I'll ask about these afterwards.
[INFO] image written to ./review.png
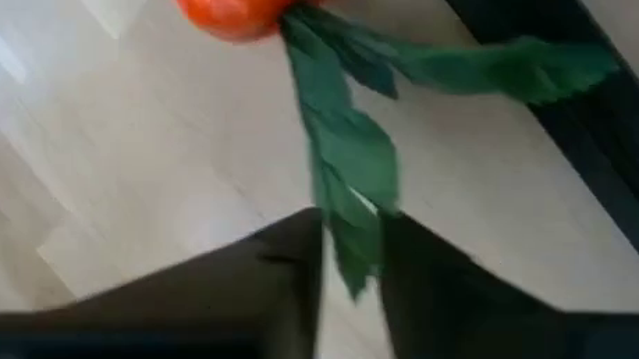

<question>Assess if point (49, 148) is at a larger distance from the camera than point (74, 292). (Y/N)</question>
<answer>N</answer>
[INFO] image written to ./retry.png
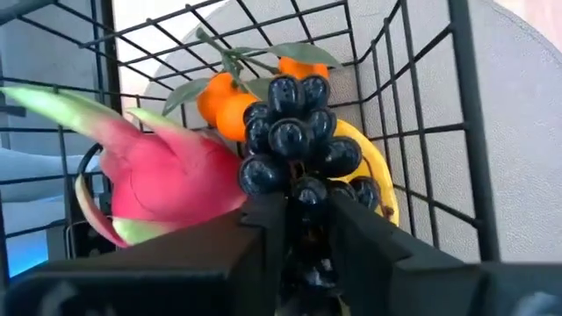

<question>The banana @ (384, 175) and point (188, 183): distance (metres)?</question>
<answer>~0.107 metres</answer>
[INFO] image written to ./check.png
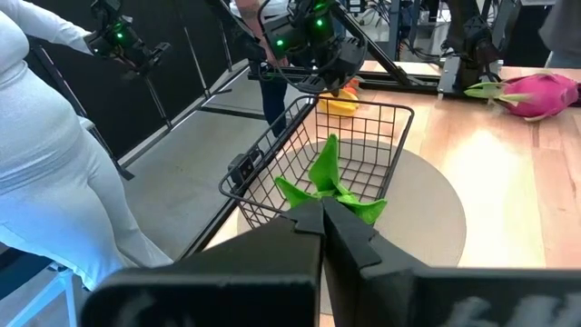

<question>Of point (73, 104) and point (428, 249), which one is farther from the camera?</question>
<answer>Point (73, 104)</answer>
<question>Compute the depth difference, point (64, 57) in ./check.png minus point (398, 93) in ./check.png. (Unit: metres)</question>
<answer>~0.960 metres</answer>
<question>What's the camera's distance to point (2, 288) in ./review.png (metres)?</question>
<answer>~0.261 metres</answer>
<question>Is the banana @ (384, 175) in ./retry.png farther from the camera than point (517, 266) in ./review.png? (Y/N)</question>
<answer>Y</answer>
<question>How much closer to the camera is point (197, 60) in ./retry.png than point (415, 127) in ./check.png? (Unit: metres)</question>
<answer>0.406 metres</answer>
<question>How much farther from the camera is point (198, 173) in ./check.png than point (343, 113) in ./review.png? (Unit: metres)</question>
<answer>1.946 metres</answer>
